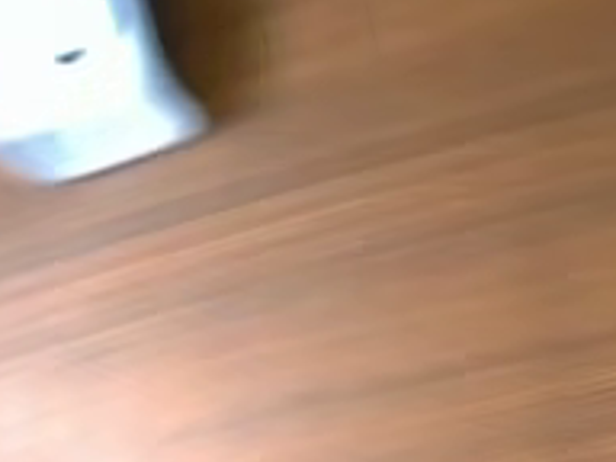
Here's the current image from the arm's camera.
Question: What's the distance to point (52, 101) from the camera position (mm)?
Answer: 486 mm.

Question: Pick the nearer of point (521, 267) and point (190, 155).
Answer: Point (521, 267).

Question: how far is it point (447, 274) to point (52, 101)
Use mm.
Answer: 193 mm.

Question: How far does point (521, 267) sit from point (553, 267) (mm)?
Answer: 14 mm.

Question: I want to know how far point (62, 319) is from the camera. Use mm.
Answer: 529 mm.

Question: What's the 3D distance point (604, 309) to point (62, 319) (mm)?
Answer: 264 mm.

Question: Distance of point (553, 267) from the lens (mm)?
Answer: 432 mm.

